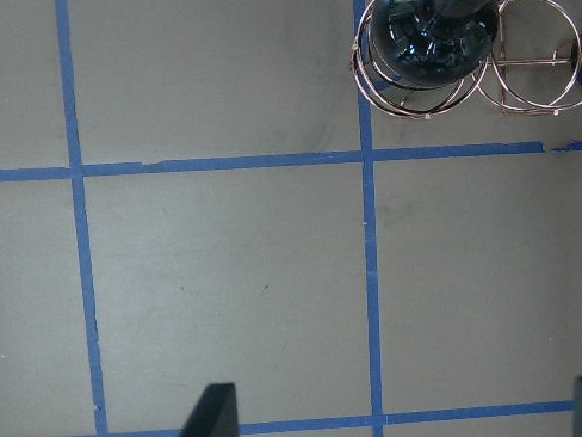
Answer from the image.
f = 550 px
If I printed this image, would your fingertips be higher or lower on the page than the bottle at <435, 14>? The fingertips are lower in the image.
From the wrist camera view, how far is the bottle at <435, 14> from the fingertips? Distance from the fingertips to the bottle at <435, 14>: 7.3 inches.
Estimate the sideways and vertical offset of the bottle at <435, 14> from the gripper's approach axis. Go 1.0 inches right and 5.2 inches up.
